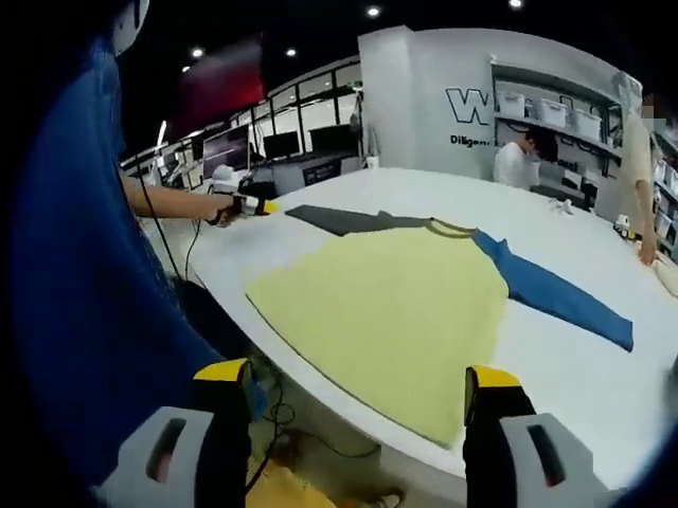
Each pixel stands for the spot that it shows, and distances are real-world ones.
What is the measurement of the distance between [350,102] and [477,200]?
3.557 m

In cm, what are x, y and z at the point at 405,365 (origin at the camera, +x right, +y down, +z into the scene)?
(6.1, 11.2, 22.6)

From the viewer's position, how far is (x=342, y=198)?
773 mm

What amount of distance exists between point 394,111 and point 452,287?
2.754m

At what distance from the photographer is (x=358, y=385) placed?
21.3 cm

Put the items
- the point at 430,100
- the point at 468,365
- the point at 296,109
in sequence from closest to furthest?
the point at 468,365, the point at 430,100, the point at 296,109

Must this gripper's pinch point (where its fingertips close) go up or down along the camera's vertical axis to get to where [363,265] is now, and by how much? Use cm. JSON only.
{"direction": "up", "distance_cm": 5.5}

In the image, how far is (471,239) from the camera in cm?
43.2

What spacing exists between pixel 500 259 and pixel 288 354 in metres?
0.394

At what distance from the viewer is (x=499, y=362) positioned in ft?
0.667

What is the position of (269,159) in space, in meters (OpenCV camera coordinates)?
(-1.113, -1.454, 2.700)

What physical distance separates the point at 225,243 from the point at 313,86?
430.0 centimetres

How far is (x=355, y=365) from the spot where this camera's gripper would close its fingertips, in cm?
12.2

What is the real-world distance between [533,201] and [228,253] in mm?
1115

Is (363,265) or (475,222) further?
(475,222)

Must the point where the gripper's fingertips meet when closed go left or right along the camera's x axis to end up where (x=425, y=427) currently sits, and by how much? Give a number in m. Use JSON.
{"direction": "right", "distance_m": 0.059}

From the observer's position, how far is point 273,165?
2529 mm

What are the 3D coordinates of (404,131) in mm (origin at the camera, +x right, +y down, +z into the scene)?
(659, -1640, 2357)

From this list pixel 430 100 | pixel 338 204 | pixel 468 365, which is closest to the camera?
pixel 468 365

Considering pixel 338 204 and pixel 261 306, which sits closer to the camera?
pixel 261 306

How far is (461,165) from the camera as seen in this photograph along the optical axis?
2.359 metres

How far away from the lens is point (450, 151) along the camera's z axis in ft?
7.717

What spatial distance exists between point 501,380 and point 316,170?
2677 millimetres

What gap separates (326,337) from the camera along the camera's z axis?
27.3 cm

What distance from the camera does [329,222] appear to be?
23.01 inches

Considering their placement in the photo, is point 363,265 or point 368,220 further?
point 368,220

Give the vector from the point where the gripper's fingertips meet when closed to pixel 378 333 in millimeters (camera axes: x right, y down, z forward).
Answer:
(24, 31, 141)
